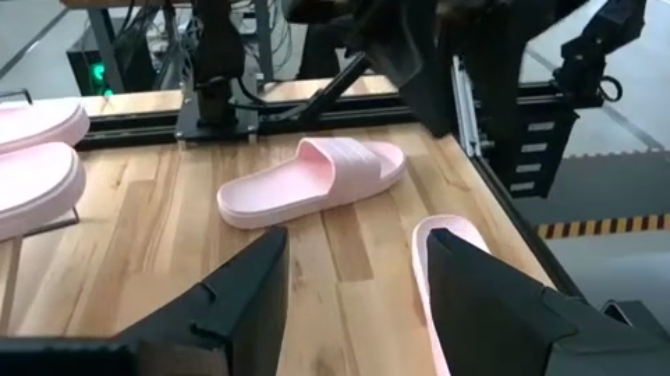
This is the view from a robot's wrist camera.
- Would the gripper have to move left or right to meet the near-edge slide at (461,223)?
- Right.
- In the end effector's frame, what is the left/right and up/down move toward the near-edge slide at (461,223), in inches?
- 5.6 in right, 6.7 in down.
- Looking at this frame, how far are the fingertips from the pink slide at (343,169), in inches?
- ~17.6 in.
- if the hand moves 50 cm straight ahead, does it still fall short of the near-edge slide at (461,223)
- No.
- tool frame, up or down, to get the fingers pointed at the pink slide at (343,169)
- Down.
